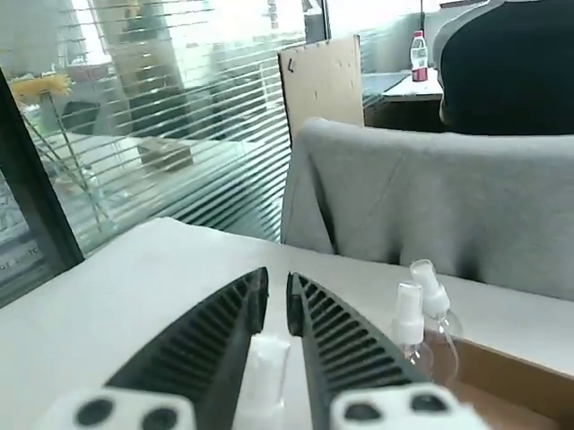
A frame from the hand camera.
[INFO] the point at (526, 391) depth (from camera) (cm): 35.2
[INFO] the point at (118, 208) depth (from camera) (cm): 85.0
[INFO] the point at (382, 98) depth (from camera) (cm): 157.7
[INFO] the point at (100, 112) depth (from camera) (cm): 79.3
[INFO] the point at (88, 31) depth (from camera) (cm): 74.3
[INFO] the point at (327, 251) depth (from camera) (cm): 61.9
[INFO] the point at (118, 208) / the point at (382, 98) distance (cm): 110.8
